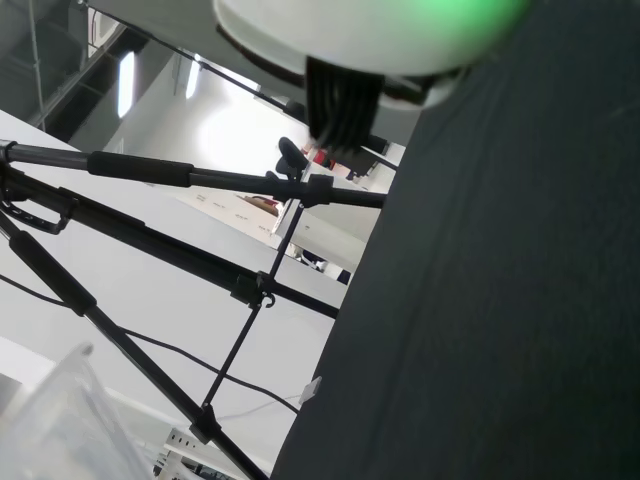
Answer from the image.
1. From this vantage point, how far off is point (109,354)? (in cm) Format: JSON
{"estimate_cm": 197.4}
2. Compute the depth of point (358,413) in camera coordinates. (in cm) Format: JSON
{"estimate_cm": 39.1}
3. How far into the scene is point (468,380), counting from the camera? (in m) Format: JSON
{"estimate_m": 0.266}
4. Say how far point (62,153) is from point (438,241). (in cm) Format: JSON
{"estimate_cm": 53.7}
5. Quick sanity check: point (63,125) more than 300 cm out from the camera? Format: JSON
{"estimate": true}
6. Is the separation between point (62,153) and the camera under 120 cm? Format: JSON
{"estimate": true}
